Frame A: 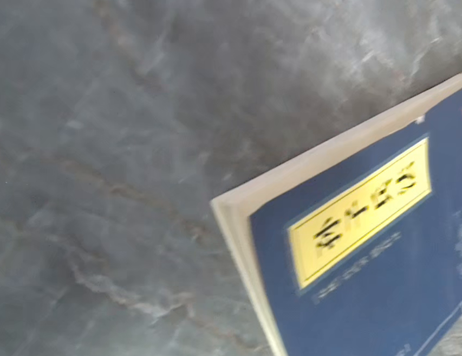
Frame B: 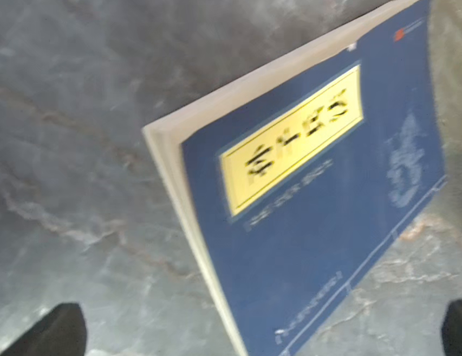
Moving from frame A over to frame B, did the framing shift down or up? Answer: down
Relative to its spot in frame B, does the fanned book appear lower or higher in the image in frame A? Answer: lower
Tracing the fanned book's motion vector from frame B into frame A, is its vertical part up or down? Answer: down
